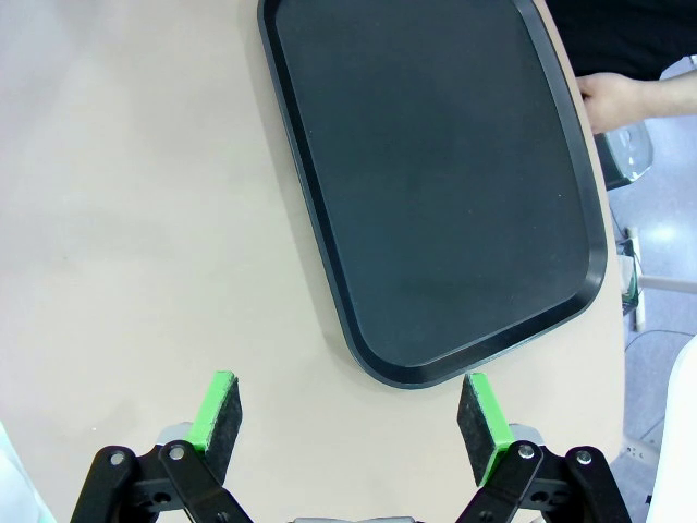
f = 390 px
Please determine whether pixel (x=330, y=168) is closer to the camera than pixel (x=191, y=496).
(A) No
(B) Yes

A

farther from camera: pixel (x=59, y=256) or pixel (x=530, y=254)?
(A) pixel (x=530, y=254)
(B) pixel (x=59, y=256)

A

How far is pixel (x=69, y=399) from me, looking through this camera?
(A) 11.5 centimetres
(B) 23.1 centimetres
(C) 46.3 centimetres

B

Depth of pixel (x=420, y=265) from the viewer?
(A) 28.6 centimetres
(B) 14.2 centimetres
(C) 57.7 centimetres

A

